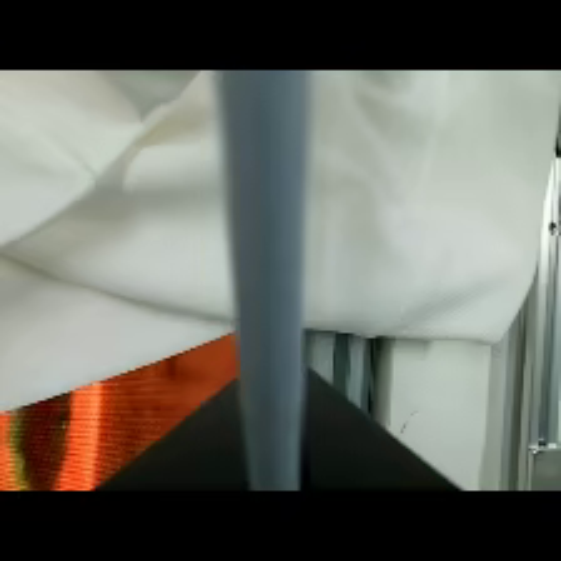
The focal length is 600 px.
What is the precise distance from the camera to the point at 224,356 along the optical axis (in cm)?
27.0

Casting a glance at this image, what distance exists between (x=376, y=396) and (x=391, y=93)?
14.9 cm

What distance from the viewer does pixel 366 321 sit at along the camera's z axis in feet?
0.889

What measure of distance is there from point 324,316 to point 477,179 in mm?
104

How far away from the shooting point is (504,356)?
1.064 feet

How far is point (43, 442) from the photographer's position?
24.7 cm

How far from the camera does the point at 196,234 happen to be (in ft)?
0.814

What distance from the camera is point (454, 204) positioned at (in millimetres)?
282

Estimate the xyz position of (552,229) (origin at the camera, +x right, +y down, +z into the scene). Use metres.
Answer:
(0.159, -0.033, 0.329)

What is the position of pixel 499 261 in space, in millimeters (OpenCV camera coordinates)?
(112, -13, 282)

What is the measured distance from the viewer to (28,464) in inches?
9.64

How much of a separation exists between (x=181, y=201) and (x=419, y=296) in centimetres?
11.3

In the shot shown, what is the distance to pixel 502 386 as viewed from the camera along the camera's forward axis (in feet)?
1.063

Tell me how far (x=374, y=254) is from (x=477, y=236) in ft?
0.177

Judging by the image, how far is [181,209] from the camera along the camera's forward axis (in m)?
0.240

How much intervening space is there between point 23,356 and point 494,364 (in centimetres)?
23.5

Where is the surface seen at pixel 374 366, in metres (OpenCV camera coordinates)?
(0.057, 0.039, 0.304)

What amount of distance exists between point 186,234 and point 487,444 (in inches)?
7.83
